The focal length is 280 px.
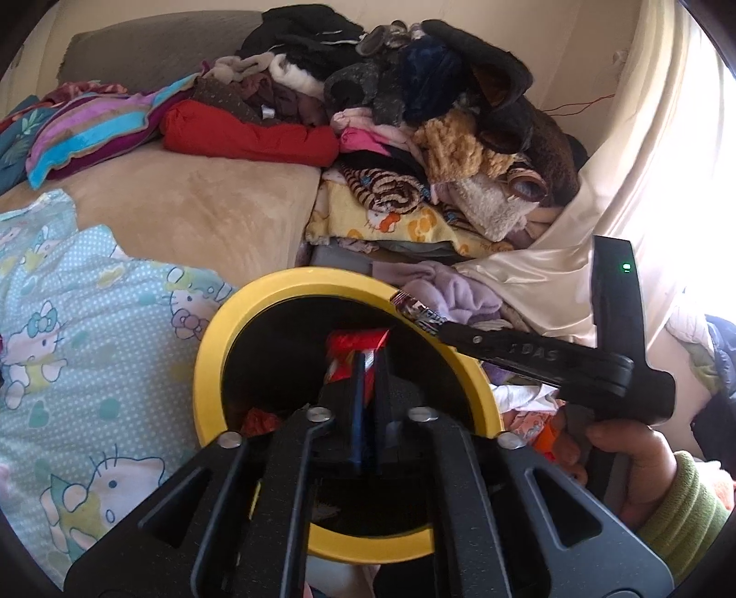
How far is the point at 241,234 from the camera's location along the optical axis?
380 millimetres

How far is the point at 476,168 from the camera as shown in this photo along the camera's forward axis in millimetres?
675

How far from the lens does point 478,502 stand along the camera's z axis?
0.04 meters

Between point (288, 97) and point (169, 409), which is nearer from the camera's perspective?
point (169, 409)

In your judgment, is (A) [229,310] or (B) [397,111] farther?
(B) [397,111]

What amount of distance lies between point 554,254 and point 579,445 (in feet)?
2.42

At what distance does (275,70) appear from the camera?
61.1cm

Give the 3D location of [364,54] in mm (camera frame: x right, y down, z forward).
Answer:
(-12, -748, 654)

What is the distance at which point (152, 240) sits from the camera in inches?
11.24

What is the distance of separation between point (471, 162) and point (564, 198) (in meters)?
0.38

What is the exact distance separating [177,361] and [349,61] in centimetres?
86.0

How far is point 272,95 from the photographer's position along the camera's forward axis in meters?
0.65

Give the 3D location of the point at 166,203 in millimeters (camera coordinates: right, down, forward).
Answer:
(-328, -146, 360)

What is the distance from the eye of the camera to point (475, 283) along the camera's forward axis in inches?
25.46

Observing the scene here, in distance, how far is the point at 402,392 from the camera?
93 mm

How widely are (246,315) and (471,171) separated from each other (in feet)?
2.26

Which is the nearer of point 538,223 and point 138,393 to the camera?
point 138,393

